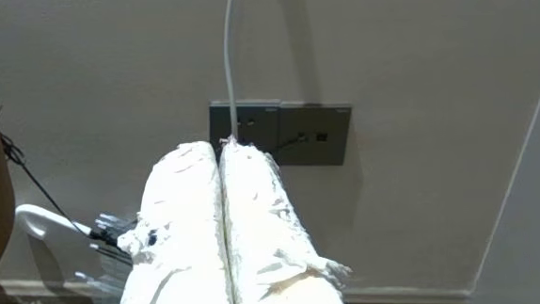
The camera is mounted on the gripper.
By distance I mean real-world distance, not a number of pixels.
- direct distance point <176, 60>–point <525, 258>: 51.1 cm
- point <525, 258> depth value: 83.2 cm
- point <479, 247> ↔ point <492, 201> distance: 8.9 cm
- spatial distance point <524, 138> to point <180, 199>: 81.9 cm
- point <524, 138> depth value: 84.3 cm
